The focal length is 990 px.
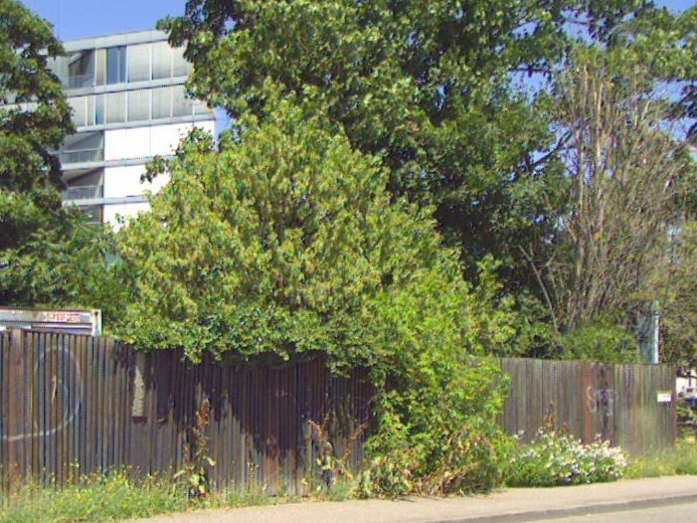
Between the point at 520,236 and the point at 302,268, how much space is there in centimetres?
668

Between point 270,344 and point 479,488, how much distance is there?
12.9ft

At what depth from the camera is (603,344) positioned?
67.6 ft

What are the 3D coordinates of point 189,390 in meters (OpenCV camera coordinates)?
(-1.99, 1.56, 12.36)

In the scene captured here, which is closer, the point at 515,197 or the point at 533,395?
the point at 533,395

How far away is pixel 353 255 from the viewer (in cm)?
1698

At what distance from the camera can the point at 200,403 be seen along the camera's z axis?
12.5 metres

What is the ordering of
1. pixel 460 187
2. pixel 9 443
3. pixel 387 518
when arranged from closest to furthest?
pixel 9 443
pixel 387 518
pixel 460 187

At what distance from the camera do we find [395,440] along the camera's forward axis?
14179mm

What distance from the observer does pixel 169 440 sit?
477 inches

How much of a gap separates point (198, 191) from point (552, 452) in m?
7.91

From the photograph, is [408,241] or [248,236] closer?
[248,236]

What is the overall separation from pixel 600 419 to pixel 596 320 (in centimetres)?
182

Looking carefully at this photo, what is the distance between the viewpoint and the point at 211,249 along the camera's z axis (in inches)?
657

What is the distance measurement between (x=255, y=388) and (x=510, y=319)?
29.9 ft

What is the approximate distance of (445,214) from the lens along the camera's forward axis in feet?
75.0

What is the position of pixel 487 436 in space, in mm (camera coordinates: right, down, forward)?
(1971, 2464, 15005)

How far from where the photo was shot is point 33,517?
9826 mm

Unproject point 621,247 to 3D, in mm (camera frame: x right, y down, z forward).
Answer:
(5272, -182, 21472)

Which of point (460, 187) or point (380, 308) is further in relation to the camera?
point (460, 187)

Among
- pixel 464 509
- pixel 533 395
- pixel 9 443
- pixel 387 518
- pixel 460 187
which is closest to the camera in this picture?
pixel 9 443

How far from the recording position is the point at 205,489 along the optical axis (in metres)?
12.4

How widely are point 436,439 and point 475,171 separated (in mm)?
8042
